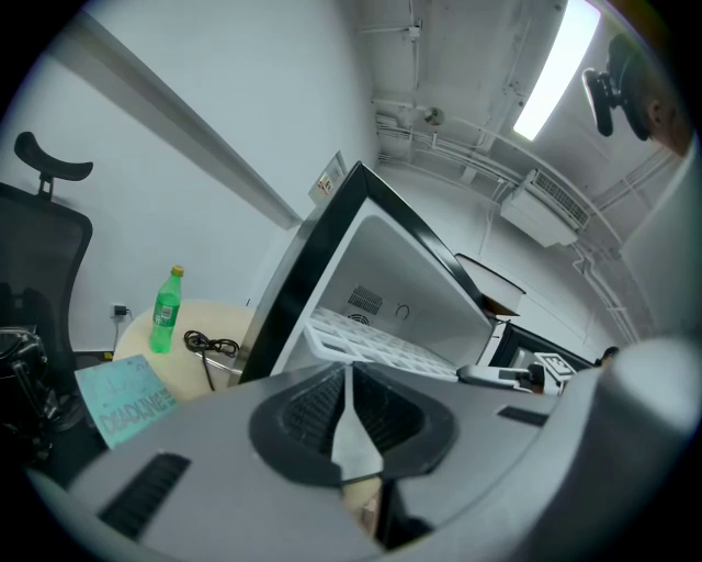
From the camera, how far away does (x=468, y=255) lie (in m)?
1.755

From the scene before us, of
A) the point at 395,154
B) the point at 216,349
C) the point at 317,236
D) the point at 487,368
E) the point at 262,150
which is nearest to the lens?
the point at 317,236

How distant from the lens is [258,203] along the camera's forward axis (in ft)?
3.516

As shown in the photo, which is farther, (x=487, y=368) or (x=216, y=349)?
(x=216, y=349)

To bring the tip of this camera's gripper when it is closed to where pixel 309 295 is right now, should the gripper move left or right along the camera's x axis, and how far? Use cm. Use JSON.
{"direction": "left", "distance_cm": 3.7}

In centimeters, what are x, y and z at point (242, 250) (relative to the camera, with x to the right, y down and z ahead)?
(-82.7, -22.7, 114.4)

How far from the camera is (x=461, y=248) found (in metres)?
1.787

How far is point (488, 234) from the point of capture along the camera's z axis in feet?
5.599

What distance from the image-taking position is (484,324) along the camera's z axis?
10.72 inches

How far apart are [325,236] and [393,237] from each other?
0.070 meters

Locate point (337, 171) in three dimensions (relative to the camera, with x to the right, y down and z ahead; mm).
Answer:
(-126, -1095, 1494)

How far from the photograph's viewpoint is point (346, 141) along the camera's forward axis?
4.365 feet

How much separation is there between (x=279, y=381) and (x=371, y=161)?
8.321ft

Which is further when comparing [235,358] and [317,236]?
[235,358]

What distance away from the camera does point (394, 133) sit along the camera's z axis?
1611mm

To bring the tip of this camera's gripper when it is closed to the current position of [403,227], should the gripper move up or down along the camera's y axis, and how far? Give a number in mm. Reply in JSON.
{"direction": "up", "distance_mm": 100}

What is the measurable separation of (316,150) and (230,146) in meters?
0.712

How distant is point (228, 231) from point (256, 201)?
292 millimetres

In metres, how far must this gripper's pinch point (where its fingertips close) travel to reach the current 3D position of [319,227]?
0.095

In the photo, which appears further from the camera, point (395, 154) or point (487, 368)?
point (395, 154)

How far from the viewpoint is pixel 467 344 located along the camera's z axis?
304mm

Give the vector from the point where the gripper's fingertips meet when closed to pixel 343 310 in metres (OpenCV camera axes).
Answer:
(-0.021, 0.014, 0.255)

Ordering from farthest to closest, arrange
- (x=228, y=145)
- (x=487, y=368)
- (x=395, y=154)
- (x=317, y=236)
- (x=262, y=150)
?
1. (x=395, y=154)
2. (x=262, y=150)
3. (x=228, y=145)
4. (x=487, y=368)
5. (x=317, y=236)

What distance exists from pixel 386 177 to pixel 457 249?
1399 mm

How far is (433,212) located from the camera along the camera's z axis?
1915 millimetres

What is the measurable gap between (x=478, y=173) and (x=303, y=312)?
114.31 inches

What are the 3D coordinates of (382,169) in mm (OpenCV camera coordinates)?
(479, -1632, 2152)
